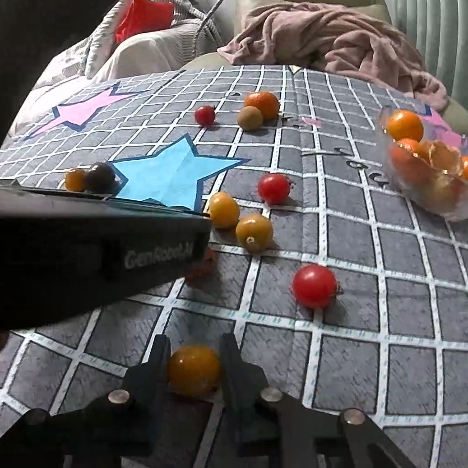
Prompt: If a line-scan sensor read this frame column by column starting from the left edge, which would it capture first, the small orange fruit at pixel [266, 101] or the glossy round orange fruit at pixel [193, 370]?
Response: The glossy round orange fruit.

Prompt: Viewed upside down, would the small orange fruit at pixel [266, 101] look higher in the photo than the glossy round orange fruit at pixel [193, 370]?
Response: No.

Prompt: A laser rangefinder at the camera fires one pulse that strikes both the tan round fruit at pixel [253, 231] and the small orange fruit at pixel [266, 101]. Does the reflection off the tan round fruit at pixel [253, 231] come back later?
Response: No.

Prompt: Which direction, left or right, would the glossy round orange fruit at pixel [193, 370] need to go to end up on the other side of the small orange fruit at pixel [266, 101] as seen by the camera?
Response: Right.

